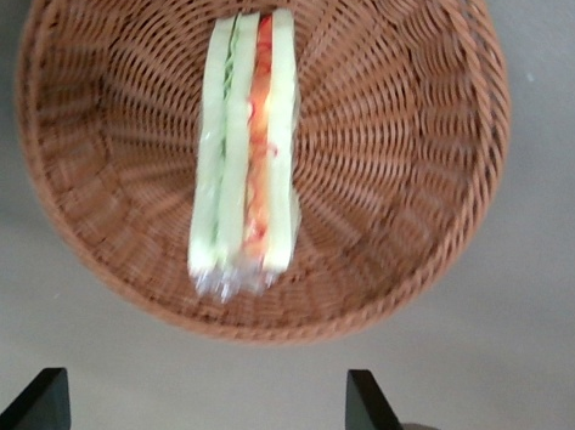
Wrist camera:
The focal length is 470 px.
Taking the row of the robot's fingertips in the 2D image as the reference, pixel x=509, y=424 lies below it.
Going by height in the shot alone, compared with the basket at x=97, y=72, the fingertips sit lower.
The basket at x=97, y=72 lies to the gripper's left.
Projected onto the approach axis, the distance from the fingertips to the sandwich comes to 3.5 inches.
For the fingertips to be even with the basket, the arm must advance 6.7 inches.
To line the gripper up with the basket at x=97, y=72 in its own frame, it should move 3.3 inches to the left and 5.0 inches up.
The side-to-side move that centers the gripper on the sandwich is 0.5 inches to the right.
